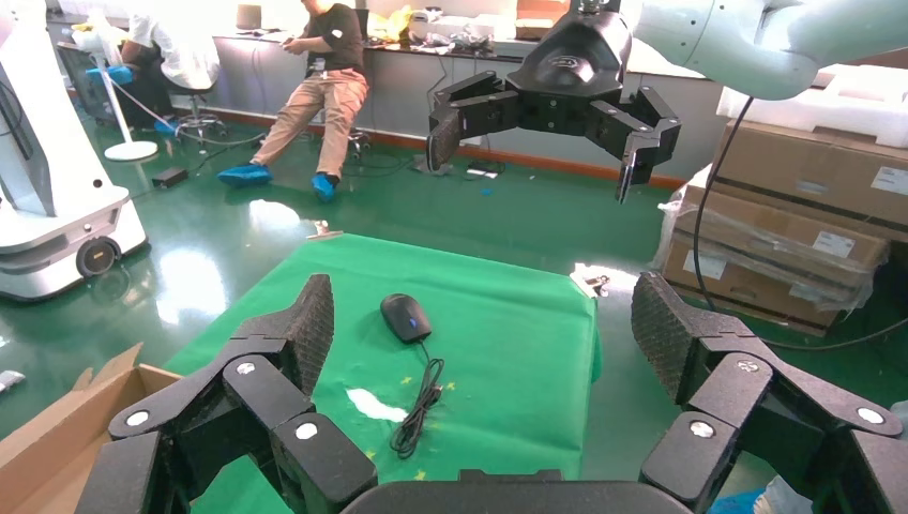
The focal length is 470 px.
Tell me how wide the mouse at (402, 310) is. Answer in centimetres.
5.7 centimetres.
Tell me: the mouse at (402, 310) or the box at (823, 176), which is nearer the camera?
The mouse.
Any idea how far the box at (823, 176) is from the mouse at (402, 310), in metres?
1.612 metres.
